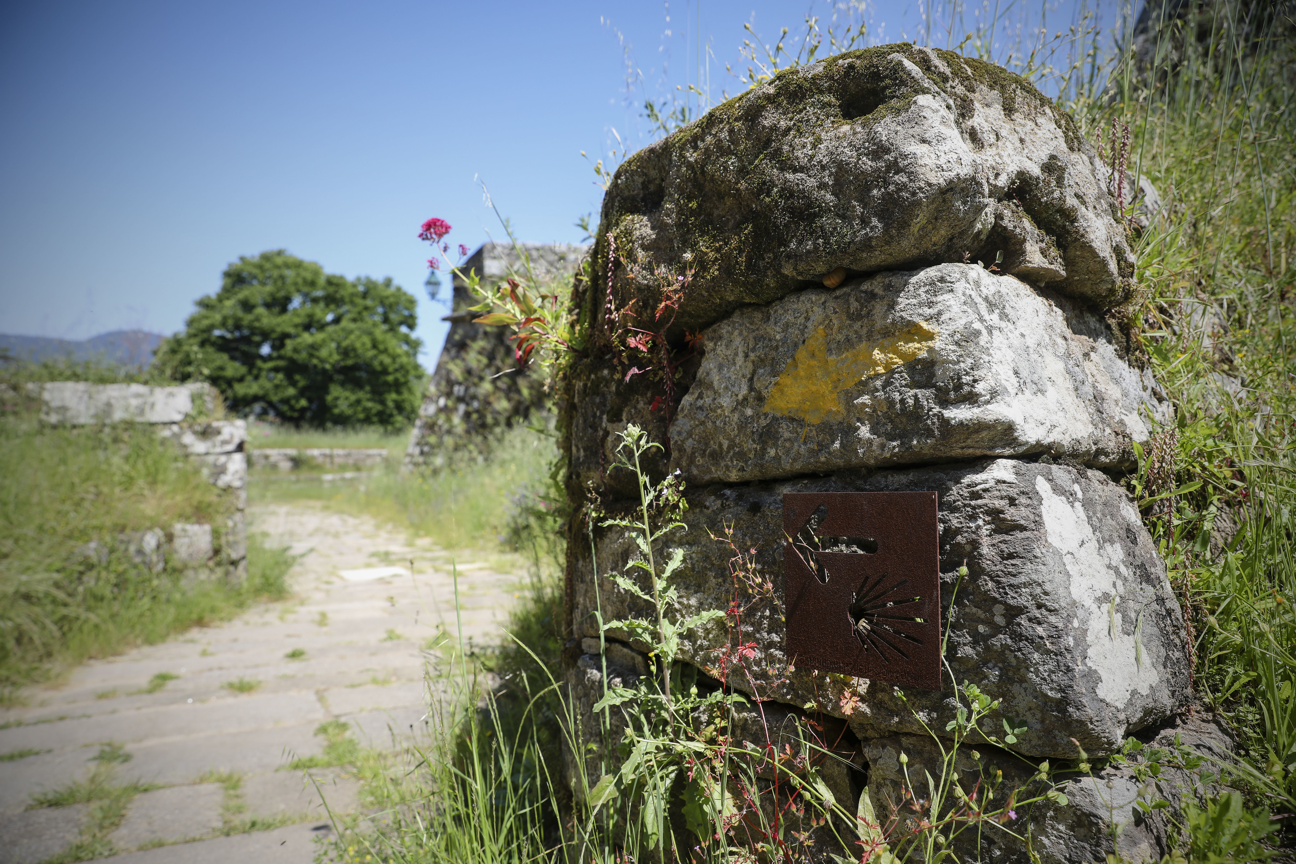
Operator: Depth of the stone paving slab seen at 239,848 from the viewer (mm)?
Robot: 1991 mm.
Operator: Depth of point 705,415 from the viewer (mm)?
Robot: 1664 mm.
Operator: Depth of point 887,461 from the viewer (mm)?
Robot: 1473 mm.
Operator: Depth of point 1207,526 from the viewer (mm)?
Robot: 1582 mm.
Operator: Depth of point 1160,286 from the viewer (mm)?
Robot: 1805 mm.
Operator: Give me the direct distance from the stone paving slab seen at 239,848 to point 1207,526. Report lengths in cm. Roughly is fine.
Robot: 245 cm.
